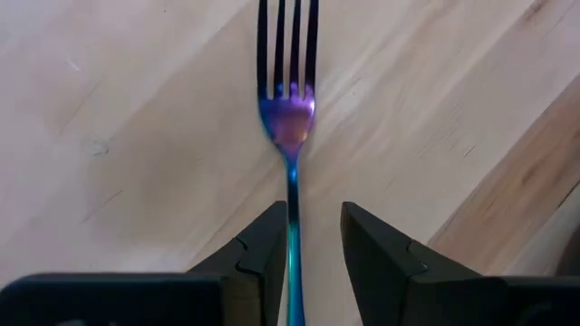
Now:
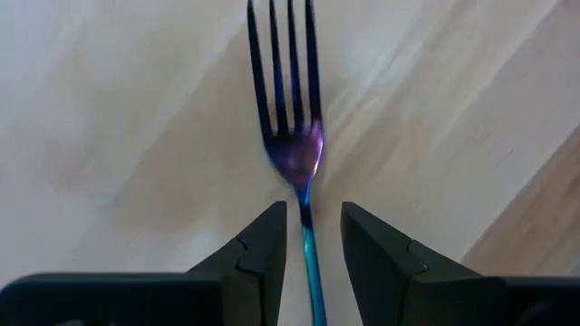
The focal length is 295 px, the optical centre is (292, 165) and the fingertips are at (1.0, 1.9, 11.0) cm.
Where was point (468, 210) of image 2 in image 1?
[436, 195]
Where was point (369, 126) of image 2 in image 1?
[356, 105]
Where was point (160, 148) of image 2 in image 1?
[159, 101]
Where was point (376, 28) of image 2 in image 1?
[369, 18]
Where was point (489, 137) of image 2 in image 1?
[459, 128]
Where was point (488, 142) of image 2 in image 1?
[457, 133]
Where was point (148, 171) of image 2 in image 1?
[143, 123]
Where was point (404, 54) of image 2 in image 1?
[392, 43]
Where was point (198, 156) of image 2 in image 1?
[194, 113]
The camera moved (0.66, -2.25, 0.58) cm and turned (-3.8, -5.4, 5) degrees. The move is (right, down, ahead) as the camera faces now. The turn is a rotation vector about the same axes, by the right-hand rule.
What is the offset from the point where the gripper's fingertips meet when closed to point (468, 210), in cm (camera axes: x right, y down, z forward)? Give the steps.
Same point in image 1: (436, 195)
Lens distortion: small
With the camera's turn undone = (436, 195) rotated by (3.8, 5.4, -5) degrees = (473, 162)
Shift in y = 162 - 210 = -48 px
Pixels from centre = 162 - 165 = -3 px
Depth = (focal length · move down - pixels from centre · move ahead) / shift = (295 · (-2.25) - (-3) · 0.58) / (-48) = (-663.75 - (-1.74)) / (-48) = -662.01 / (-48) = 13.8 cm
Right of the camera = (x - centre x) · depth / focal length = (468 - 292) · 13.8 / 295 = 8.2 cm
Down from the camera = (y - centre y) · depth / focal length = (210 - 165) · 13.8 / 295 = 2.1 cm
From the fingertips = (right, down, depth) - fingertips = (8.2, 2.1, 13.8) - (1.0, 1.9, 11.0) = (7.2, 0.2, 2.8) cm
Would closing now pinch that exact spot? no
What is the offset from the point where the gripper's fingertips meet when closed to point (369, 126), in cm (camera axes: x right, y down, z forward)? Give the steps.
Same point in image 1: (356, 105)
Lens distortion: small
With the camera's turn undone = (356, 105) rotated by (3.8, 5.4, -5) degrees = (380, 76)
Shift in y = 76 - 126 = -50 px
Pixels from centre = 76 - 165 = -89 px
Depth = (focal length · move down - pixels from centre · move ahead) / shift = (295 · (-2.25) - (-89) · 0.58) / (-50) = (-663.75 - (-51.62)) / (-50) = -612.13 / (-50) = 12.2 cm
Right of the camera = (x - centre x) · depth / focal length = (369 - 292) · 12.2 / 295 = 3.2 cm
Down from the camera = (y - centre y) · depth / focal length = (126 - 165) · 12.2 / 295 = -1.6 cm
From the fingertips = (right, down, depth) - fingertips = (3.2, -1.6, 12.2) - (1.0, 1.9, 11.0) = (2.2, -3.5, 1.2) cm
Would closing now pinch that exact spot? no
